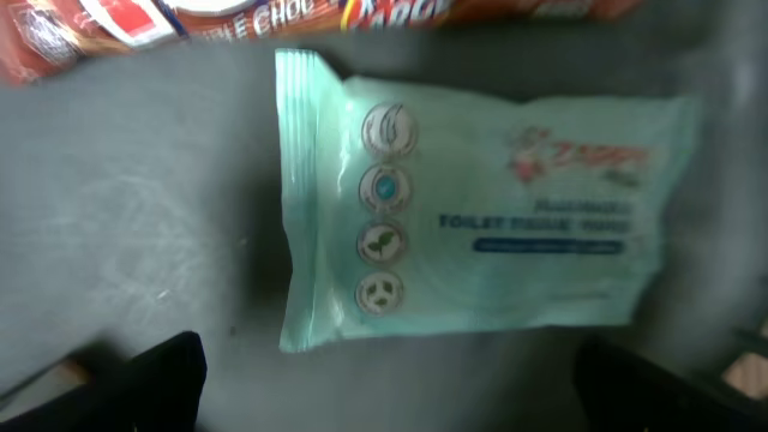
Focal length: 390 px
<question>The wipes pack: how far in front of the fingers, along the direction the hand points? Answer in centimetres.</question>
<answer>2.9 cm</answer>
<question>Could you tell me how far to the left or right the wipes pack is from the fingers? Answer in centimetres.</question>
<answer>right by 2.5 cm</answer>
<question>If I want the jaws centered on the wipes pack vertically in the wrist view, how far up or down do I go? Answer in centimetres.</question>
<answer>up by 2.8 cm</answer>
